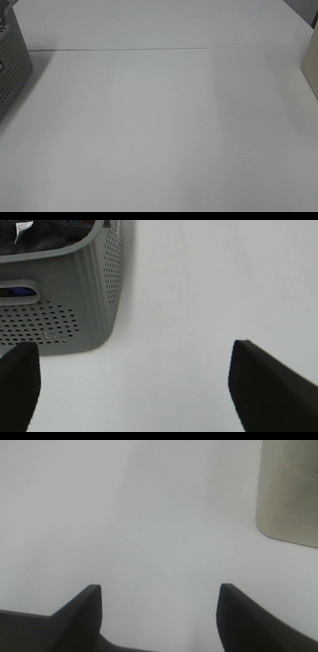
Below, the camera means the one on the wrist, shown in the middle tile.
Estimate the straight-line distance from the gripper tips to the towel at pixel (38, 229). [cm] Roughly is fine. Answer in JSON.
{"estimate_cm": 40}
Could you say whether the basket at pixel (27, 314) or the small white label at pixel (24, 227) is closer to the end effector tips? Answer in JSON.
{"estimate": "basket"}
